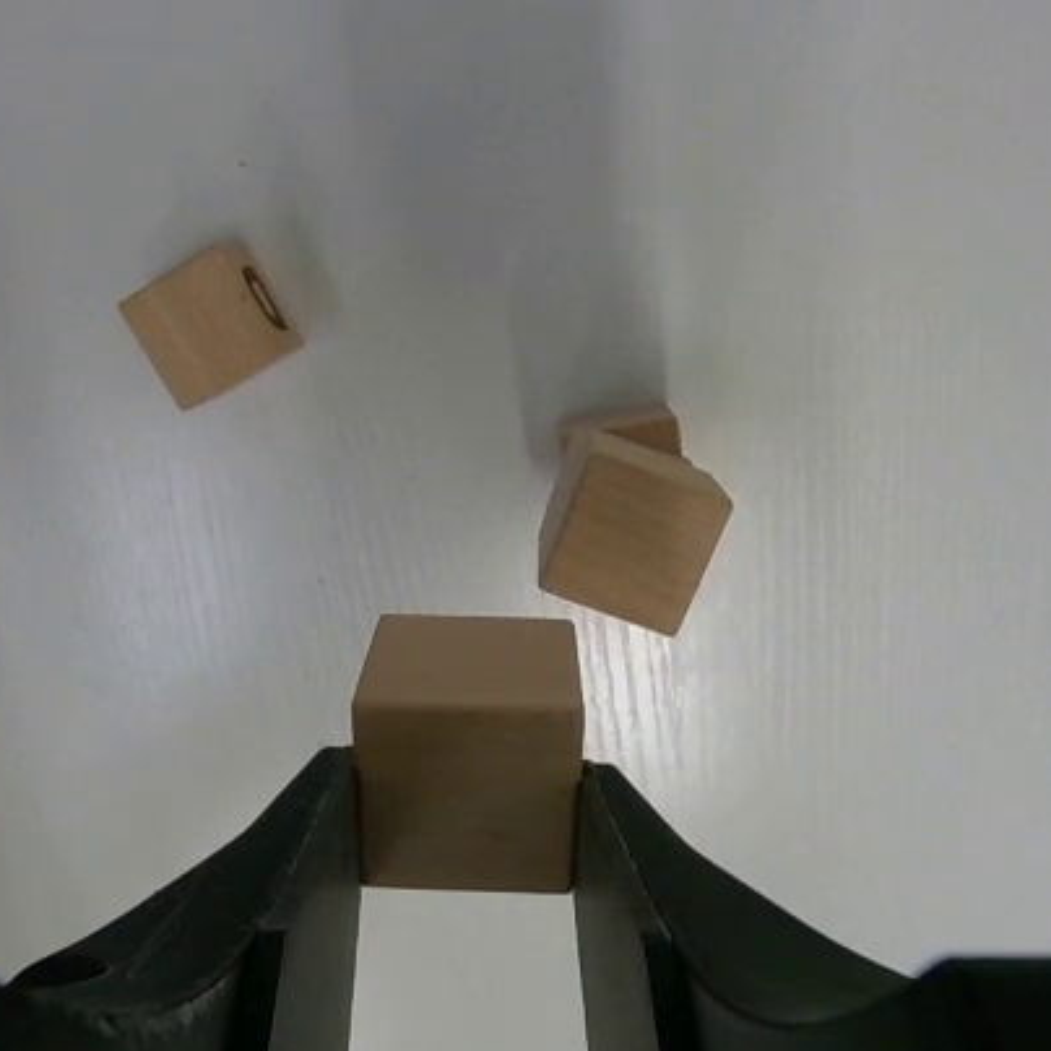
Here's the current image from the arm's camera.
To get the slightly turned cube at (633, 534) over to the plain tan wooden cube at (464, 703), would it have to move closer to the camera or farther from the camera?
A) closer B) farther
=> A) closer
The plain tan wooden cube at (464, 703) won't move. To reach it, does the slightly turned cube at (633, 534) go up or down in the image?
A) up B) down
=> B) down
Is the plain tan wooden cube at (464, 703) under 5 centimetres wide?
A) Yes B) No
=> A) Yes
